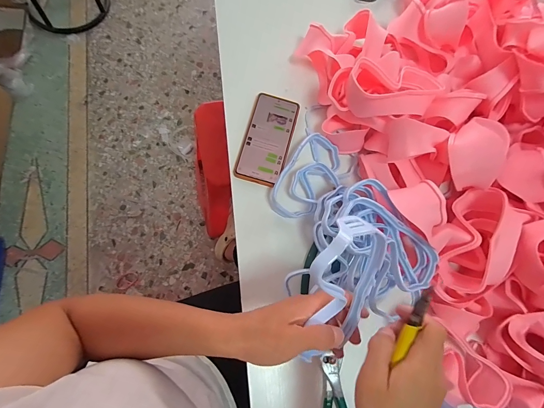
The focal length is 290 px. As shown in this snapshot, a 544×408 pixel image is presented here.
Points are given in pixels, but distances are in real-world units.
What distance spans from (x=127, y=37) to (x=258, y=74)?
1.297 metres

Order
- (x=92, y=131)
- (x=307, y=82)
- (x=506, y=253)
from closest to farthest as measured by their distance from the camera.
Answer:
(x=506, y=253) < (x=307, y=82) < (x=92, y=131)

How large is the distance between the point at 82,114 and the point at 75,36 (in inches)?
16.83

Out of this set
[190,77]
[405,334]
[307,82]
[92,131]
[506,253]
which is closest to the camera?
[405,334]

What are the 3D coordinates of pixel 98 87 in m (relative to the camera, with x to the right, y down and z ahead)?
(-0.803, -0.538, 1.362)

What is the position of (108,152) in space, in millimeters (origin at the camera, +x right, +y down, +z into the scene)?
(-717, -227, 1295)

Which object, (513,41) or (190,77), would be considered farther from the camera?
(190,77)

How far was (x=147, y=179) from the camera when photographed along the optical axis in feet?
4.175

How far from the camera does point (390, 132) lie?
1.471 feet

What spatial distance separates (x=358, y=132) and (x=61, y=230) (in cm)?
123.6

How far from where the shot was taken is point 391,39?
1.752ft

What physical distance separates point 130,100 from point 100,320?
1.307 meters

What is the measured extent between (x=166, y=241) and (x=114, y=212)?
25.1 centimetres

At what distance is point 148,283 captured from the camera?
3.797ft

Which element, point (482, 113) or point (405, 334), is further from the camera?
point (482, 113)

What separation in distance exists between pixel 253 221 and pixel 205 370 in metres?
0.248

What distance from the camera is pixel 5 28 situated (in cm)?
116.4

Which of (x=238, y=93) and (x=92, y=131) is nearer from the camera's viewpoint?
(x=238, y=93)

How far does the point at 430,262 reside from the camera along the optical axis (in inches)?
15.82

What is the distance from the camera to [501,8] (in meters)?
0.464

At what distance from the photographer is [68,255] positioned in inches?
45.67

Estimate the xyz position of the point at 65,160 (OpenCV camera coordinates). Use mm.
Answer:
(-877, -186, 1251)

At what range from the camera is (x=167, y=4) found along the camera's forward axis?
154.3 centimetres
